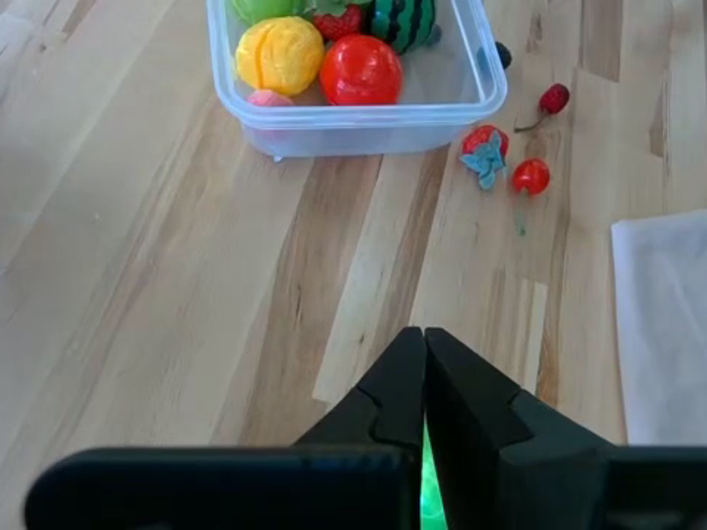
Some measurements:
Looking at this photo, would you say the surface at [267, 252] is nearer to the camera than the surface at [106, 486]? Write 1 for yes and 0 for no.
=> 0
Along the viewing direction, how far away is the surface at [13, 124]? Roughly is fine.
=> 29 cm
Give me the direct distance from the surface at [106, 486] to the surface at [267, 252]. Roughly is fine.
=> 26 cm
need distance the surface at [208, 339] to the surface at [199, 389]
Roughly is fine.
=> 3 cm
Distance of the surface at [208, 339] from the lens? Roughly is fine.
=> 27 cm
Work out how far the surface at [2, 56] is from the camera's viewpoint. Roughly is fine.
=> 31 cm
